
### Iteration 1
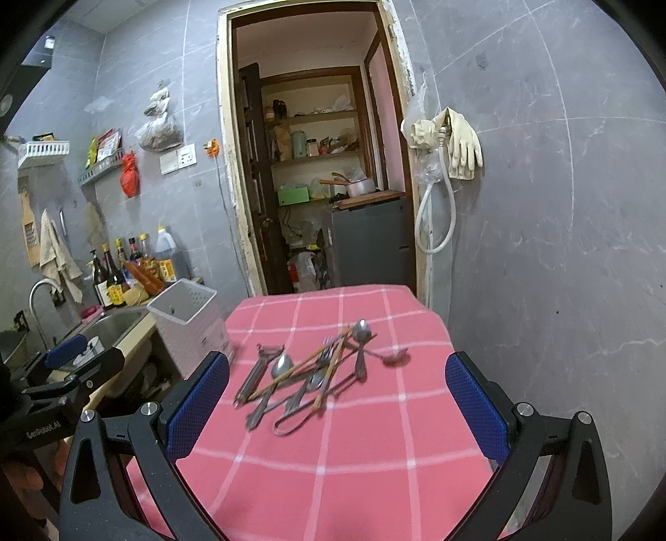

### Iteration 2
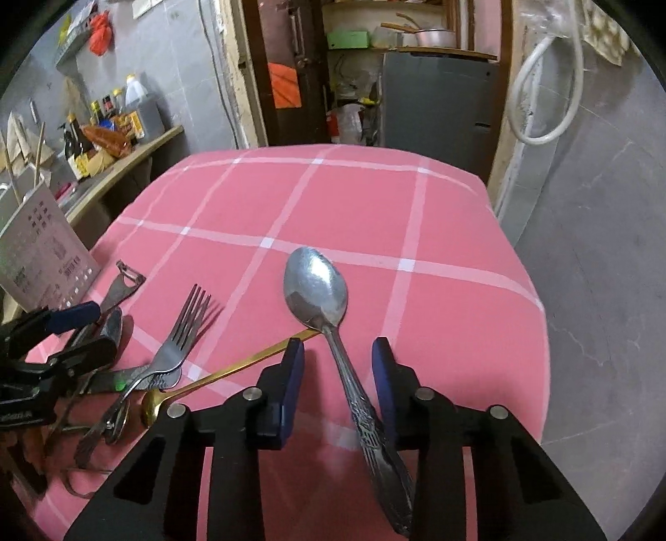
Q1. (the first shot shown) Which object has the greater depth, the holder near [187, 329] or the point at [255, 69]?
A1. The point at [255, 69]

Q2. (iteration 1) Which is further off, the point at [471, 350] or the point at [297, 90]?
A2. The point at [297, 90]

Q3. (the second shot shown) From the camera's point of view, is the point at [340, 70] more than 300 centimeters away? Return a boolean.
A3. False

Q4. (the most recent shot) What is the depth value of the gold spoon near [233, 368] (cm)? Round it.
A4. Around 13 centimeters

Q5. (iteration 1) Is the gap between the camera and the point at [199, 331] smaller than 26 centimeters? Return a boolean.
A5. False

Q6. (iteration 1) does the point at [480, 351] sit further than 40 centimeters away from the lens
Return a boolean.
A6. True

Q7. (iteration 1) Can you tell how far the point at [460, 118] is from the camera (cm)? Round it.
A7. Around 62 centimeters

